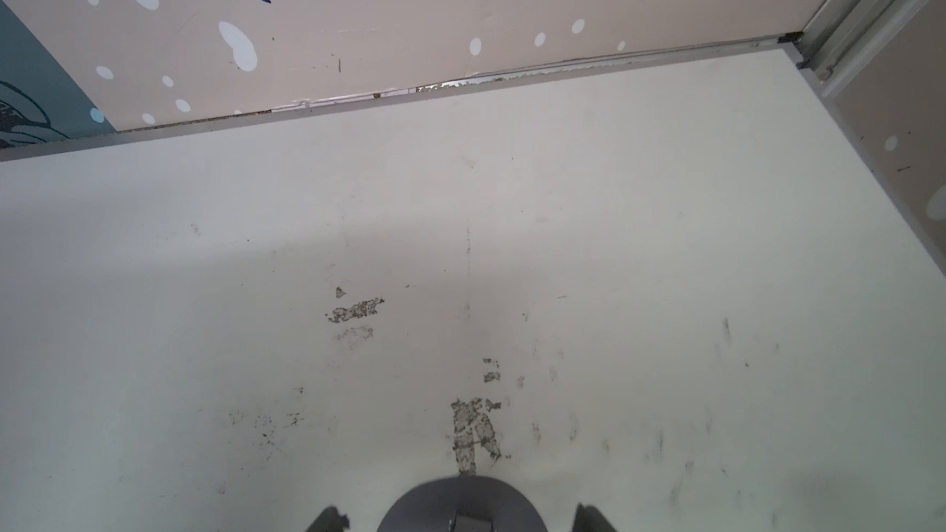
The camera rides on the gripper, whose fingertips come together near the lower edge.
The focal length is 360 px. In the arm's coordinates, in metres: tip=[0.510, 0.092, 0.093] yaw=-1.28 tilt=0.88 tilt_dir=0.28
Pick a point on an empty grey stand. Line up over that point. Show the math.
Empty grey stand: at (466, 503)
Where the gripper would land: (460, 511)
Offset right in the picture ≈ 0.003 m
Offset up in the picture ≈ 0.003 m
Picture right, in the arm's axes = (cos(yaw), sin(yaw)) = (cos(-1.28), sin(-1.28)) = (0.287, -0.958)
Picture up, in the arm's axes = (-sin(yaw), cos(yaw)) = (0.958, 0.287)
Move = offset right * picture right + offset up * picture up = 0.003 * (0.287, -0.958) + 0.003 * (0.958, 0.287) = (0.004, -0.002) m
Goal = tip + move = (0.510, 0.092) + (0.004, -0.002) = (0.514, 0.090) m
Length of the move = sqrt(0.004^2 + (-0.002)^2) = 0.004 m
Lined up already (within 0.02 m)? 0.004 < 0.02, so yes
